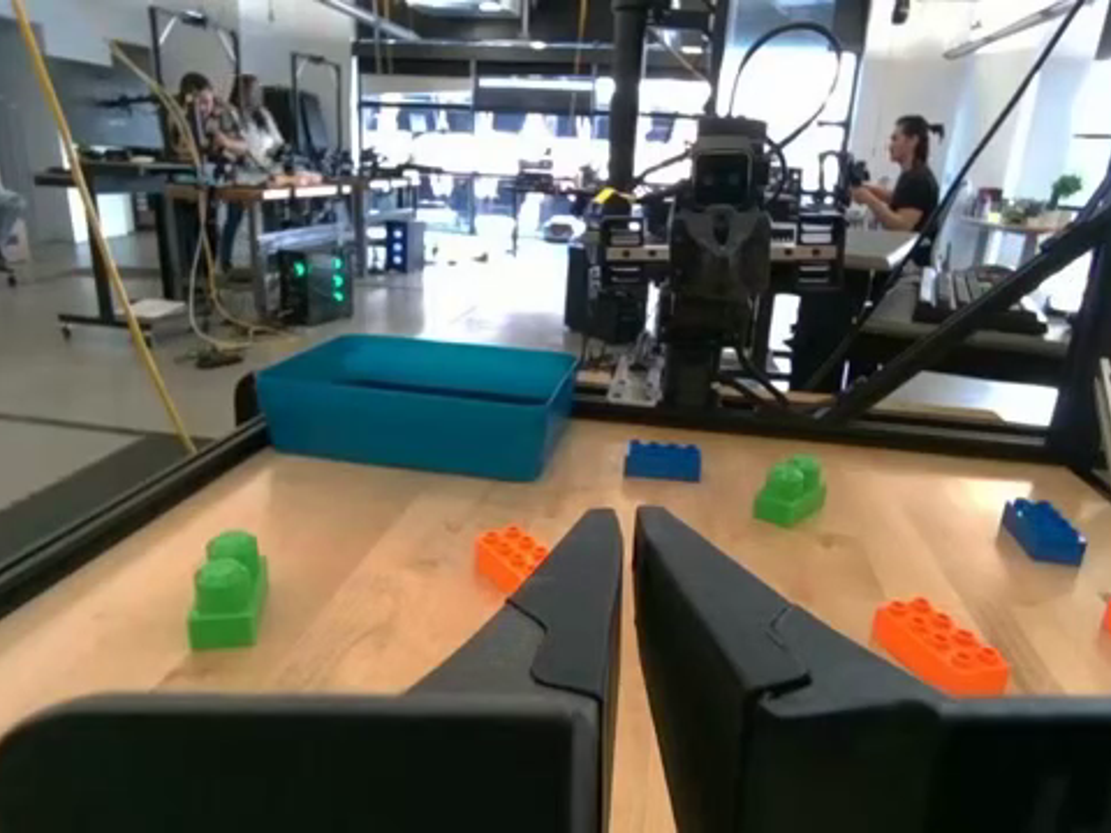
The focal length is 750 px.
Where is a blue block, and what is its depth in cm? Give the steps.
Pixel: (1033, 521)
Edge pixels: (1014, 503), (1076, 565)
Span in the image = √((1076 - 1014)² + (565 - 503)²) = 88 px
Real span ≈ 5.9 cm
Depth = focal length · real span / span in the image = 750 · 5.9 / 88 = 50.3 cm
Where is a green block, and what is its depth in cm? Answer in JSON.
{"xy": [792, 496], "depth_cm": 55.1}
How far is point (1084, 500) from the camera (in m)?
0.627
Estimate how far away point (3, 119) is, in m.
4.776
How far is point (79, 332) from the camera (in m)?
4.328
